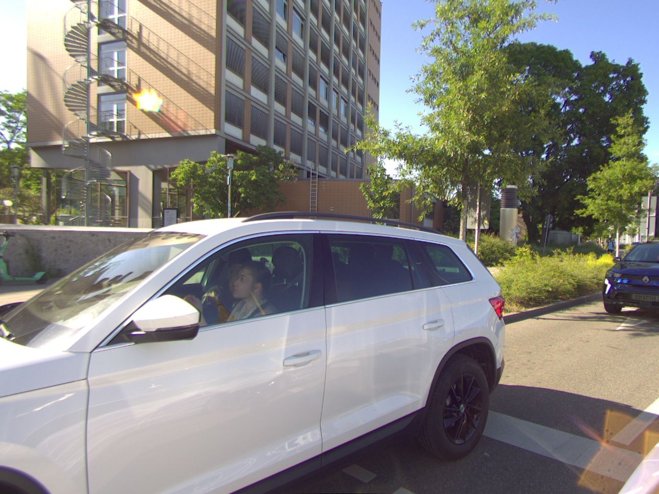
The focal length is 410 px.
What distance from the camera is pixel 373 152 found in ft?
25.0

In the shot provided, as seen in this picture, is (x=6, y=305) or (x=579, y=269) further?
(x=579, y=269)

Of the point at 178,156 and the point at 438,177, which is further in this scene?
the point at 178,156

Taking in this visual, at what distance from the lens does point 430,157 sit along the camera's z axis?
7898 millimetres

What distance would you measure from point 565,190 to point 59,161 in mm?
40533

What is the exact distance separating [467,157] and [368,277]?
604 centimetres

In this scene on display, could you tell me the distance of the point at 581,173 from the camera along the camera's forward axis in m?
32.9

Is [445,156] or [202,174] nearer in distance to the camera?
[445,156]

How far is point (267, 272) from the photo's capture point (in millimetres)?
2415

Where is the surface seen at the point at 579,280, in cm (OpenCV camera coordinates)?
(649, 85, 1042)

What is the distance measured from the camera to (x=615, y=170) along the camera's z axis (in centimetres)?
1609

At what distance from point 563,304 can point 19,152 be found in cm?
5893

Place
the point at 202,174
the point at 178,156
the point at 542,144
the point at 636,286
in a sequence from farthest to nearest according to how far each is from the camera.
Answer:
the point at 542,144 > the point at 178,156 > the point at 202,174 > the point at 636,286

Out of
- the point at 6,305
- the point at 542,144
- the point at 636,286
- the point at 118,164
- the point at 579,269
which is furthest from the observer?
the point at 542,144

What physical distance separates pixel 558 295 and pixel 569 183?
1047 inches

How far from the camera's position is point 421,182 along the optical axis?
8.66 meters

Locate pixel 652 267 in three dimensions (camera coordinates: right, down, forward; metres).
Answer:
(6.35, 0.39, 7.85)

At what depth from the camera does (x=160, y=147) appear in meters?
28.9

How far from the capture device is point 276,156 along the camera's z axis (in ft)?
89.7

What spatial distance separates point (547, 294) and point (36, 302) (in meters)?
10.3

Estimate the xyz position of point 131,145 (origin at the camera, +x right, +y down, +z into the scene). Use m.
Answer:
(-14.27, -7.07, 29.86)

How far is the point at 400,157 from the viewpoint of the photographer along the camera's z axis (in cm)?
825

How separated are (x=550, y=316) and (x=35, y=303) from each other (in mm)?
8406
